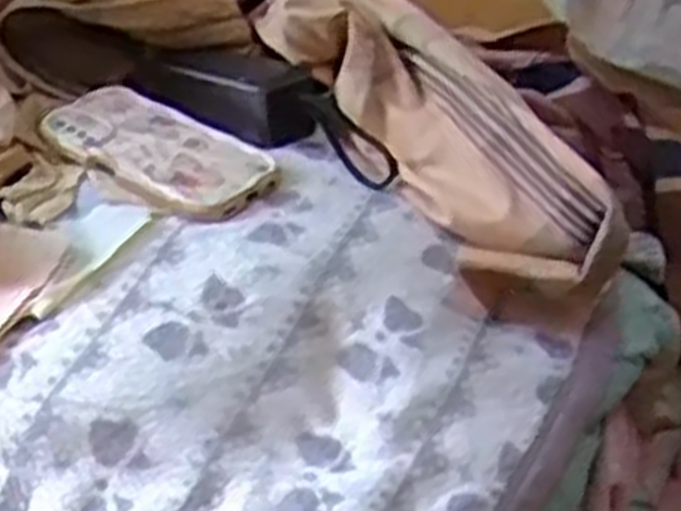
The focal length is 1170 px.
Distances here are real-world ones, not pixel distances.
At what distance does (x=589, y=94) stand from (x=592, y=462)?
28.8 centimetres

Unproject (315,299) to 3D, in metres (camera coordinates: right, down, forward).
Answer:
(-0.015, 0.027, 0.706)

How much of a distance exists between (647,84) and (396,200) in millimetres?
426

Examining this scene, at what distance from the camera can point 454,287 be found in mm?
744

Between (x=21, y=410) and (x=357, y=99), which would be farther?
(x=357, y=99)

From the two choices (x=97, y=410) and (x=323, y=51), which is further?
(x=323, y=51)

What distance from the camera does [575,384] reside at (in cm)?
71.1

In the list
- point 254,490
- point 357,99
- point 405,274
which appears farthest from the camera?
point 357,99

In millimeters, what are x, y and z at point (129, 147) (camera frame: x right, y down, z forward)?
(-146, -75, 809)

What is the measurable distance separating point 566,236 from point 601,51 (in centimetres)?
44.3

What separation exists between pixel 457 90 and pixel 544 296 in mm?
162

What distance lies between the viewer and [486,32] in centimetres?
111.3

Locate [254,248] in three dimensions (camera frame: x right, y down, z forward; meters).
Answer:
(-0.054, -0.004, 0.728)

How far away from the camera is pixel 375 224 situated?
769 mm

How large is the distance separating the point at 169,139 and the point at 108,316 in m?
0.185

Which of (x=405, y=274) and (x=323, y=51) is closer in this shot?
(x=405, y=274)

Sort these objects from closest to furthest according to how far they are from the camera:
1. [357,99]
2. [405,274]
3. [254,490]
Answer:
[254,490] → [405,274] → [357,99]

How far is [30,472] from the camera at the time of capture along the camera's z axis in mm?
617

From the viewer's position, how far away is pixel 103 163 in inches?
31.45

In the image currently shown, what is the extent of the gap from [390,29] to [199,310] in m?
0.313

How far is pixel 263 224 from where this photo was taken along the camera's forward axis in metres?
0.753

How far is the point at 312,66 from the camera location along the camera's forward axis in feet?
2.980

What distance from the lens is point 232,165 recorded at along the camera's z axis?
0.790m
